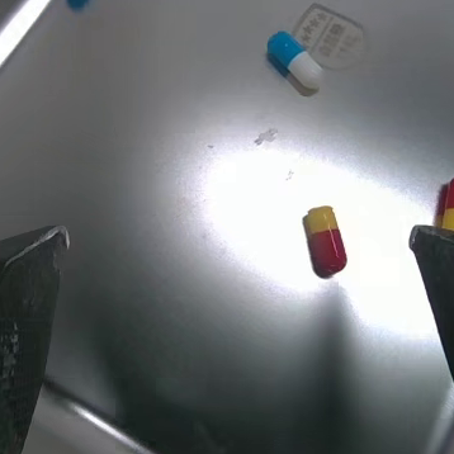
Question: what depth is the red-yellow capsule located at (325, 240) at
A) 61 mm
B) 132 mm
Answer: B) 132 mm

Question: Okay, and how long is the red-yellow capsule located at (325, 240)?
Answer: 18 mm

